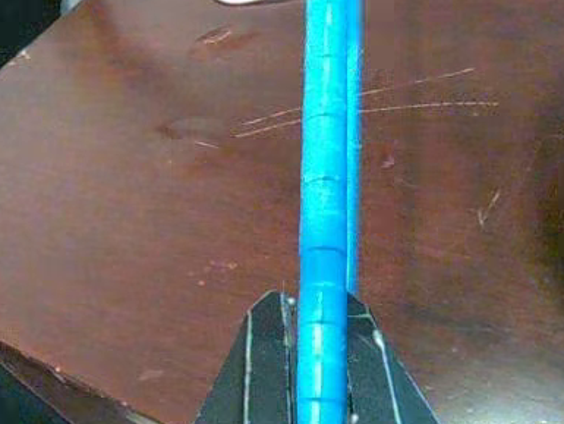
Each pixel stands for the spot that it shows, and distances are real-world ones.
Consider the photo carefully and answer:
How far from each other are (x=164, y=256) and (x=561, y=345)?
0.152m

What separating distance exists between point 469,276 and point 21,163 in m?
0.246

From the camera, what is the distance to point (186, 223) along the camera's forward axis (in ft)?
0.860

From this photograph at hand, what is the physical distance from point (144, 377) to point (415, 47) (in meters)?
0.204

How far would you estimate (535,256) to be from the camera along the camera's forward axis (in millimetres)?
208

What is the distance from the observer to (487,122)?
25.7 cm

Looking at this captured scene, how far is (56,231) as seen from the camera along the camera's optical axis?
0.283 metres

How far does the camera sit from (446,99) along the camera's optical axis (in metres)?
0.274

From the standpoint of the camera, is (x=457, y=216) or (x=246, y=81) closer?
(x=457, y=216)

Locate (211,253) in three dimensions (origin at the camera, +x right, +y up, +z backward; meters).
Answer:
(-0.029, -0.017, -0.247)

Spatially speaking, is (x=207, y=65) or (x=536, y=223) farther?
(x=207, y=65)

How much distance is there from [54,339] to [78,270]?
0.035 m

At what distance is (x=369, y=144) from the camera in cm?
26.5

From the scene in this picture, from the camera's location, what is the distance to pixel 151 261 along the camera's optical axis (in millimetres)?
253

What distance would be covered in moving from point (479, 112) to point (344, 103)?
0.563 ft

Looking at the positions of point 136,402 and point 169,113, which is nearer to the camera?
point 136,402

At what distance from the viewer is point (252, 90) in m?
0.316

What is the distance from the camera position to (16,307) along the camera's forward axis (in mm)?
255

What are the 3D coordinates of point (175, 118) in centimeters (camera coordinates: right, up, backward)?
(-5.7, 4.9, -31.8)

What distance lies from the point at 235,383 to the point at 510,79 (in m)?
0.231

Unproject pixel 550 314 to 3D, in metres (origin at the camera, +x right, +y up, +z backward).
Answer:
(0.084, -0.032, -0.193)

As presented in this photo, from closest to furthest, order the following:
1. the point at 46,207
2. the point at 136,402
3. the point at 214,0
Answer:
the point at 136,402, the point at 46,207, the point at 214,0

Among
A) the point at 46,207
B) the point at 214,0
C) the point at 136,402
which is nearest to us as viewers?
the point at 136,402
